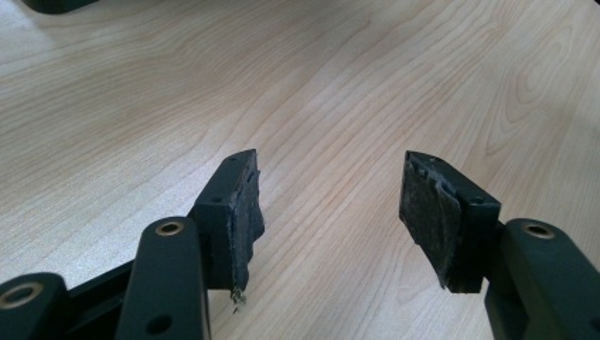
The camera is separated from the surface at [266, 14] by 7.9 inches.
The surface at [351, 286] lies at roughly 5.9 inches from the camera.
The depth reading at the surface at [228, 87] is 6.8 inches.
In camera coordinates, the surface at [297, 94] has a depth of 7.2 inches.
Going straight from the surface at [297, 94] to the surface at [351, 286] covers 4.4 inches.
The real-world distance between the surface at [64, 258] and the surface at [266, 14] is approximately 6.9 inches.
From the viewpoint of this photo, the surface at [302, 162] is 6.6 inches away.
